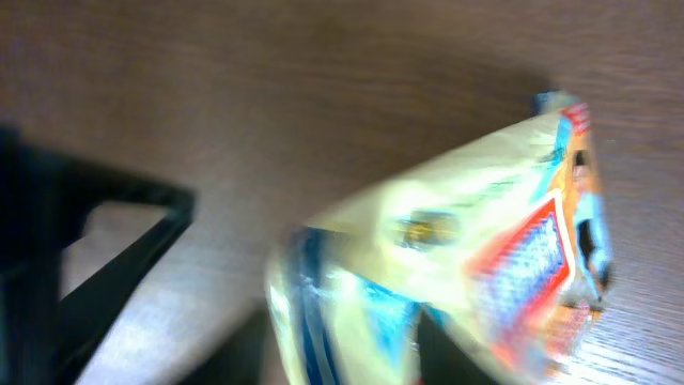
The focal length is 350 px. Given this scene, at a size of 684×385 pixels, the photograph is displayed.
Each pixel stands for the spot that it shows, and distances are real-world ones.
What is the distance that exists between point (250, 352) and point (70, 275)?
33.6 cm

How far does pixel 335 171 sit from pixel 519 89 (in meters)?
0.13

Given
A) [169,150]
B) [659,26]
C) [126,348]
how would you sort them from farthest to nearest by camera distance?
[126,348] > [169,150] > [659,26]

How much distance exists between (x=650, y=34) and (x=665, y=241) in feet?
0.42

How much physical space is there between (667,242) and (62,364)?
31.0cm

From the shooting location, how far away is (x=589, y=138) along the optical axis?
21.9 centimetres

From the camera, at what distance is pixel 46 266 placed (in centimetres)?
7.5

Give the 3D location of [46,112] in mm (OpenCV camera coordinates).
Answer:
(-247, -66, 290)

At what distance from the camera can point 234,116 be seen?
0.26m

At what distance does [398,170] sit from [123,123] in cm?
22.2

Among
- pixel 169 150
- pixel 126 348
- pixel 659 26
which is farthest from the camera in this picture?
pixel 126 348

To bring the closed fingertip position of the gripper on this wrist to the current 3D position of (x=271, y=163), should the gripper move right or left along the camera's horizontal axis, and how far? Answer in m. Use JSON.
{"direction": "left", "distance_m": 0.050}

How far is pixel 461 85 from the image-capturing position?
228 millimetres

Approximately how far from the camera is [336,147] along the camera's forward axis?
0.817 feet

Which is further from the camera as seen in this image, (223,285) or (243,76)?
(223,285)

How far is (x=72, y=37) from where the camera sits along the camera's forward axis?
0.902 feet

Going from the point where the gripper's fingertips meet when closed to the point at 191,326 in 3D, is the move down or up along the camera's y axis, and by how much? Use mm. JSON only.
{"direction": "down", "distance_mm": 81}

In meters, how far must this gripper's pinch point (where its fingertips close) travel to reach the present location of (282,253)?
0.18

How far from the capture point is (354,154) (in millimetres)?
247

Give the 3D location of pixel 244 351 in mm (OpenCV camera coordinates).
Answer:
(-18, 30, 65)

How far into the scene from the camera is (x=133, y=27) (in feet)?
0.87

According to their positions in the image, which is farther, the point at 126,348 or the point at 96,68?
the point at 126,348

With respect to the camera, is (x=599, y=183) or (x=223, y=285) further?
(x=223, y=285)

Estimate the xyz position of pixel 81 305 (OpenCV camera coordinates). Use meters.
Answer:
(-0.076, 0.034, 0.102)

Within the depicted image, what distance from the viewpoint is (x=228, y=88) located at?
25.7 cm

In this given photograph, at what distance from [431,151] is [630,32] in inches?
5.29

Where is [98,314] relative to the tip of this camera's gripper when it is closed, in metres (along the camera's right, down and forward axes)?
(-0.071, 0.002, 0.007)
